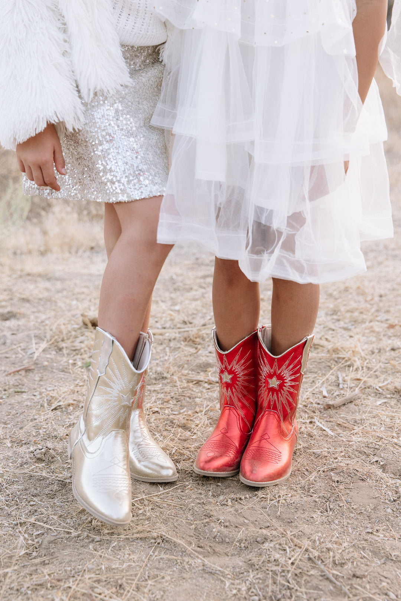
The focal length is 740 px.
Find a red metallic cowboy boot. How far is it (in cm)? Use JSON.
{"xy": [274, 413], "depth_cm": 109.6}
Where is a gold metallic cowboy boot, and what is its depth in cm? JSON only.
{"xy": [106, 434], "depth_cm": 94.9}
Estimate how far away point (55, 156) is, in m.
0.94
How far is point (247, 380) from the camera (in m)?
1.12
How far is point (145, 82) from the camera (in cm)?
97.5
